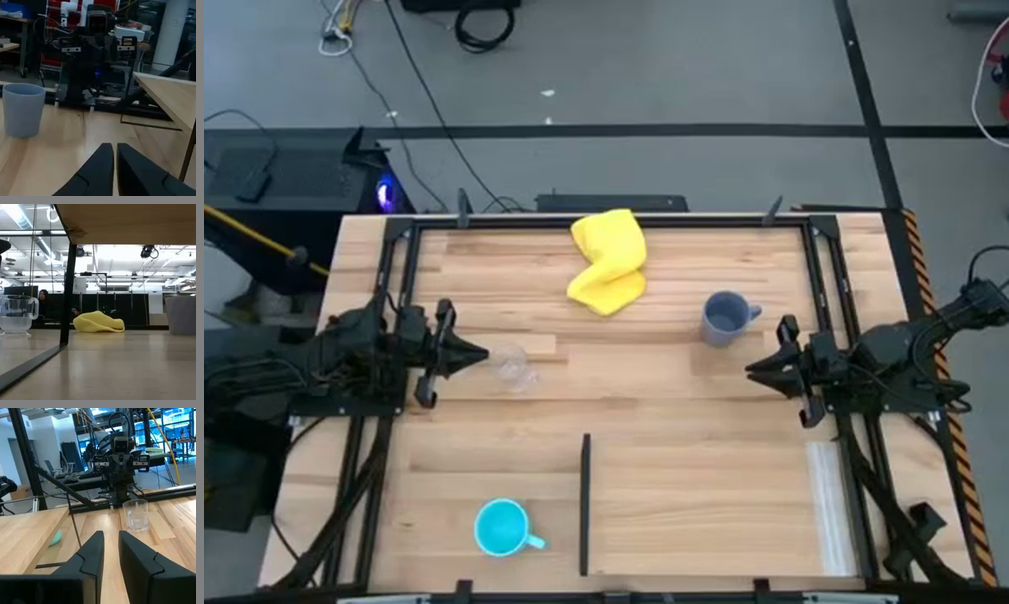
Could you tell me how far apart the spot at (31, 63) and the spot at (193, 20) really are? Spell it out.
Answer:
two hundred eighty-six centimetres
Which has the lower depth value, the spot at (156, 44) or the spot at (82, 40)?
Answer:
the spot at (82, 40)
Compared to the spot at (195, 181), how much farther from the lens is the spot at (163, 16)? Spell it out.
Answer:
three hundred ninety-four centimetres
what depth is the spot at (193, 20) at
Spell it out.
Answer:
four hundred thirty-nine centimetres
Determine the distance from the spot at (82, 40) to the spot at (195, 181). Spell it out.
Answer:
forty centimetres
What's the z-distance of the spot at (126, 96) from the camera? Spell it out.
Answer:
eighty-one centimetres
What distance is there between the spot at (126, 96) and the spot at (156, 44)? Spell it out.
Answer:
three hundred ninety centimetres
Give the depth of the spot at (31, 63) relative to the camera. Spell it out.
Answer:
four hundred nine centimetres
